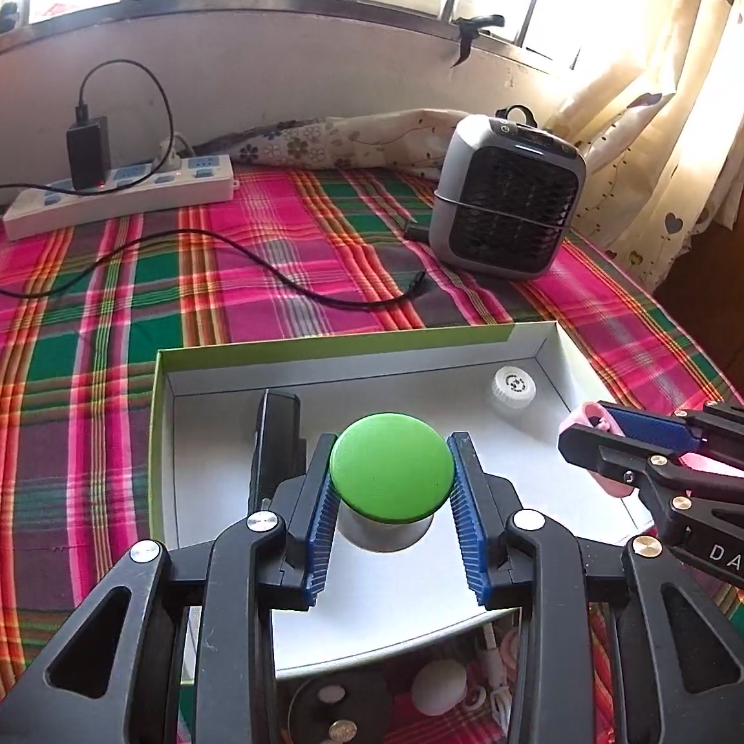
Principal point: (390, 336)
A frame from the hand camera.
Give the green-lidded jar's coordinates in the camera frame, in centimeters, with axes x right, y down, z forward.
(0.0, 3.1, 9.9)
